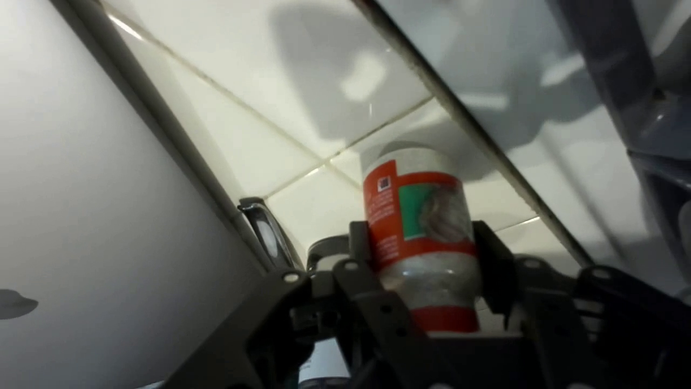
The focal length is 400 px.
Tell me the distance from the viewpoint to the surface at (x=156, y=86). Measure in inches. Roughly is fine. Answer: Roughly 6in from the viewpoint.
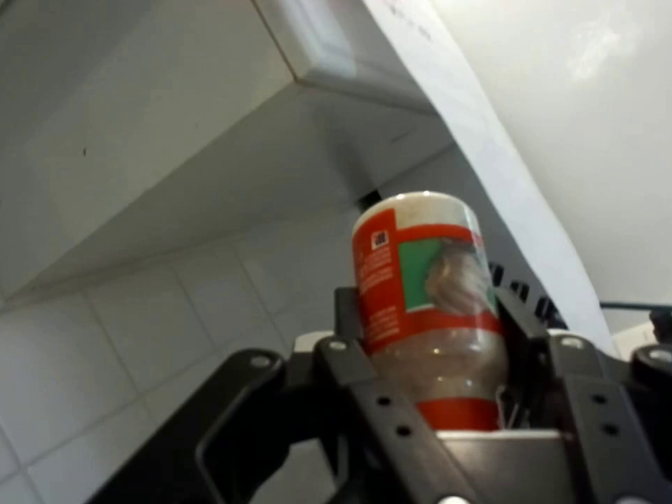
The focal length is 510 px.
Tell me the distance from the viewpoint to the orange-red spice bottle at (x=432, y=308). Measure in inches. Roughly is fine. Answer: Roughly 6in from the viewpoint.
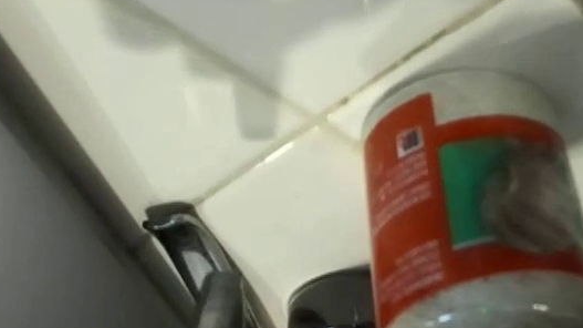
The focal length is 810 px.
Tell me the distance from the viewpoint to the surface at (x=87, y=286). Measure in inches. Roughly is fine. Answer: Roughly 9in from the viewpoint.
